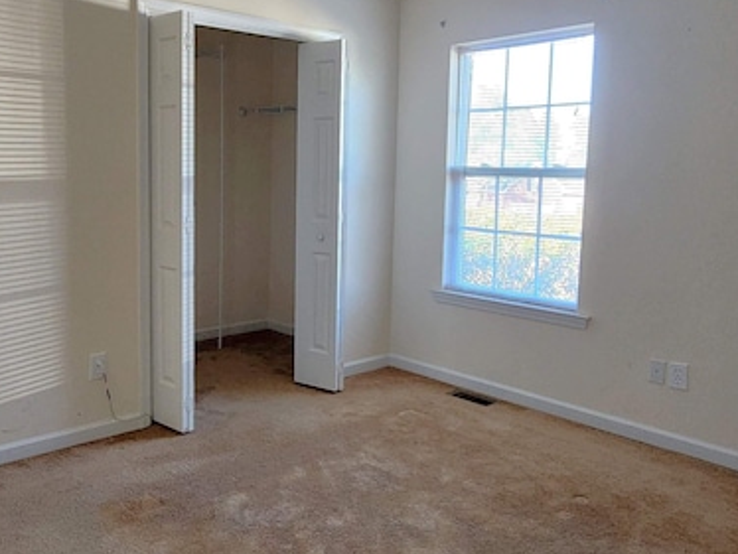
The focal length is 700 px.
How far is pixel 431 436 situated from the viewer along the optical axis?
3.68 m

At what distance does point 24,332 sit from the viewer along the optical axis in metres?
3.12

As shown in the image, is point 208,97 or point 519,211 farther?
point 208,97

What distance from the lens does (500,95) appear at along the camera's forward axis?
14.0 feet

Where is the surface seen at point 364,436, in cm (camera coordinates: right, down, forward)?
(-4, 81, 363)

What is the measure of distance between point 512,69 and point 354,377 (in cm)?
218

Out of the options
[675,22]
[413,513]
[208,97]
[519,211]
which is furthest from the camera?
[208,97]

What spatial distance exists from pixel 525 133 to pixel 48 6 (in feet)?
8.74

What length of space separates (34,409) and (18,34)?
1736 millimetres

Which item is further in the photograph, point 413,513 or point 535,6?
point 535,6

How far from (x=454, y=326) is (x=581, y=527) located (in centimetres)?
186

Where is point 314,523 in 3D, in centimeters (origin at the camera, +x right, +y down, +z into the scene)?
(-22, 94, 273)

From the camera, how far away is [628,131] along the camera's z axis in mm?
3680

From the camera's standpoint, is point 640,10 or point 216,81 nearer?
point 640,10

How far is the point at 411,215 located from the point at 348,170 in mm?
556

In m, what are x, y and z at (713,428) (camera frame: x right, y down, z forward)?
(1.63, 0.72, 3.56)

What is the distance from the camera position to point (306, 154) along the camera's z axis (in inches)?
168

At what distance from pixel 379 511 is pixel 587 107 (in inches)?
94.1

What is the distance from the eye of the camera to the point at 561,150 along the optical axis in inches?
157

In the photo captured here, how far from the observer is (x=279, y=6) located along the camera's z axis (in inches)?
156

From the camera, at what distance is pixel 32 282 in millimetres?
3120

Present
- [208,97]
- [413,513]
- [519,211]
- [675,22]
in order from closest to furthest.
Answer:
[413,513] → [675,22] → [519,211] → [208,97]

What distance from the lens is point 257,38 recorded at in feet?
18.1
